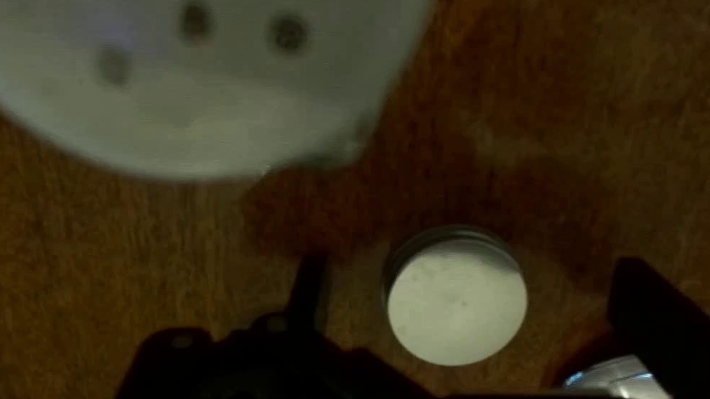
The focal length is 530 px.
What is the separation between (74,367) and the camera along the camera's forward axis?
6.68 inches

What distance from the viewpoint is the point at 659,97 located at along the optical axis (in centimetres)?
14.6

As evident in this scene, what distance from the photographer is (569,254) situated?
0.527 feet

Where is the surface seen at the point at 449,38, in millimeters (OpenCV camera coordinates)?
(25, -43, 141)

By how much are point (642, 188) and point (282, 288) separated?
0.368ft

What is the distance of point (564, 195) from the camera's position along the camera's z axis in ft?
0.508

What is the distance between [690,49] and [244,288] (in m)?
0.144

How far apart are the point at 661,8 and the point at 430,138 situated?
0.069 m

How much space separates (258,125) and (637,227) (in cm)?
14.9

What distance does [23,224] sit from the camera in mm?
155

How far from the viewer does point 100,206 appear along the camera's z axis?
0.504 feet

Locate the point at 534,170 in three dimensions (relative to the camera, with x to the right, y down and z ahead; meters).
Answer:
(0.052, -0.008, 0.152)

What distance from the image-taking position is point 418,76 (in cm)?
14.4

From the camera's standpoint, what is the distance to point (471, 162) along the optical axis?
0.151m

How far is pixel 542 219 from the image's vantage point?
157 millimetres

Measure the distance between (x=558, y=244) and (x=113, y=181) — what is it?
5.21 inches

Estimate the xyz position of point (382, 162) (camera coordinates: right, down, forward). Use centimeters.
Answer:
(0.8, -1.1, 15.1)

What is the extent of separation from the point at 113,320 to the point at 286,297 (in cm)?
5.4
